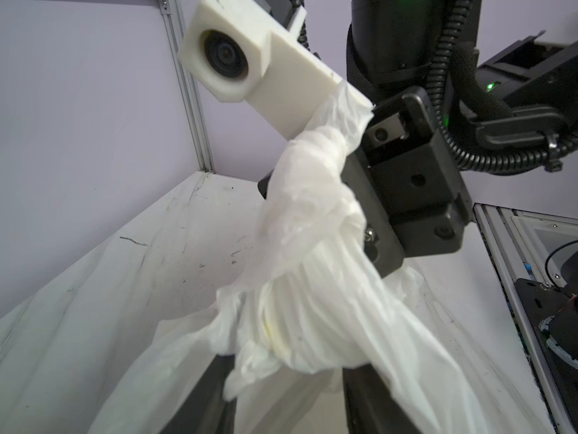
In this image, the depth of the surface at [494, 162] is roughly 5.4 in.
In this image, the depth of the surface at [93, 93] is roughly 17.4 in.
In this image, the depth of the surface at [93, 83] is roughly 17.3 in.
